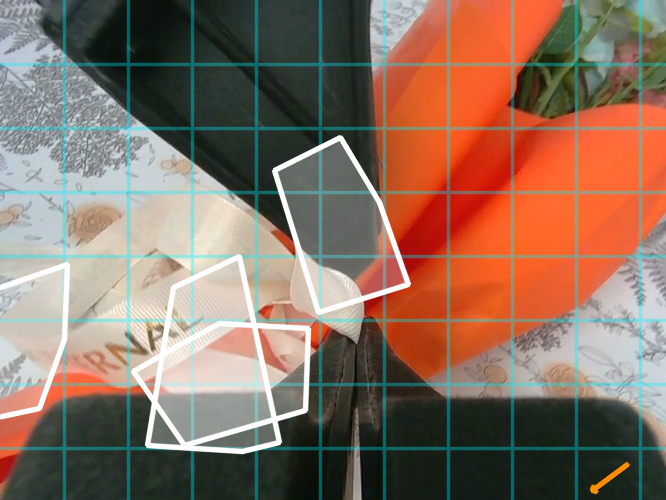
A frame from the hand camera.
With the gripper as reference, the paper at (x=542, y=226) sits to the right.
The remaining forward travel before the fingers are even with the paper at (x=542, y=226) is 68 mm.
